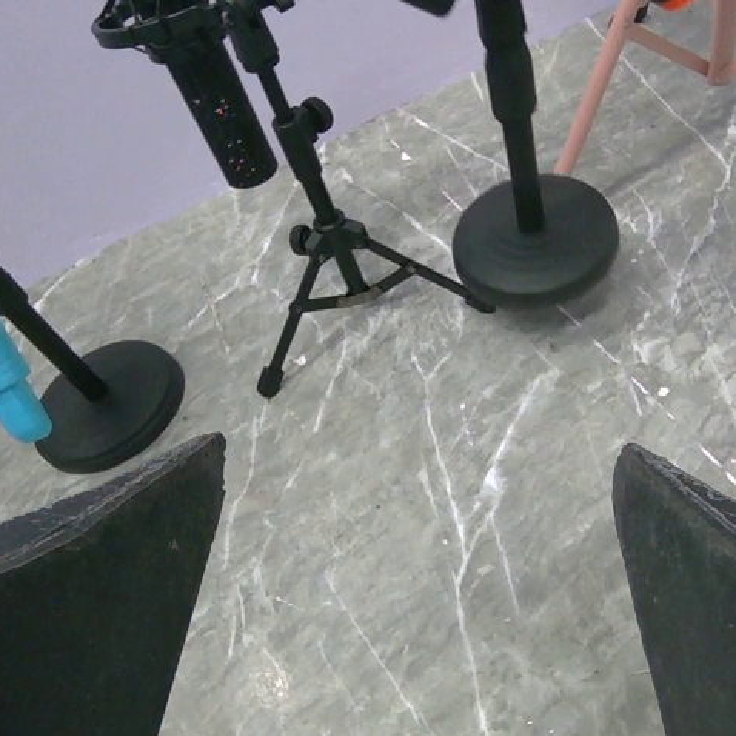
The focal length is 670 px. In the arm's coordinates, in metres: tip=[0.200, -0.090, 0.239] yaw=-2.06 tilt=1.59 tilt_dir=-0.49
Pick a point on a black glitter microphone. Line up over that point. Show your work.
Black glitter microphone: at (176, 30)
Where the gripper would land: (523, 712)
Offset right in the image ≈ -0.152 m
Offset up in the image ≈ 0.302 m
Image right, in the arm's axes = (cos(yaw), sin(yaw)) = (cos(-2.06), sin(-2.06)) = (-0.470, -0.883)
Image up, in the arm's axes = (-sin(yaw), cos(yaw)) = (0.883, -0.470)
Move = offset right * image right + offset up * image up = -0.152 * (-0.470, -0.883) + 0.302 * (0.883, -0.470) = (0.338, -0.008) m
New position = tip + move = (0.200, -0.090) + (0.338, -0.008) = (0.538, -0.098) m
Distance to move = sqrt(0.338^2 + (-0.008)^2) = 0.338 m
Lined up already (within 0.02 m)? 0.338 >= 0.02, so no
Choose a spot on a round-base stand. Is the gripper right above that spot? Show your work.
Round-base stand: at (103, 431)
Where the gripper would land: (523, 712)
Offset right in the image ≈ -0.285 m
Offset up in the image ≈ 0.188 m
Image right, in the arm's axes = (cos(yaw), sin(yaw)) = (cos(-2.06), sin(-2.06)) = (-0.470, -0.883)
Image up, in the arm's axes = (-sin(yaw), cos(yaw)) = (0.883, -0.470)
Move = offset right * image right + offset up * image up = -0.285 * (-0.470, -0.883) + 0.188 * (0.883, -0.470) = (0.300, 0.163) m
New position = tip + move = (0.200, -0.090) + (0.300, 0.163) = (0.500, 0.073) m
Distance to move = sqrt(0.300^2 + 0.163^2) = 0.341 m
Lined up (within 0.02 m)? 0.341 >= 0.02, so no
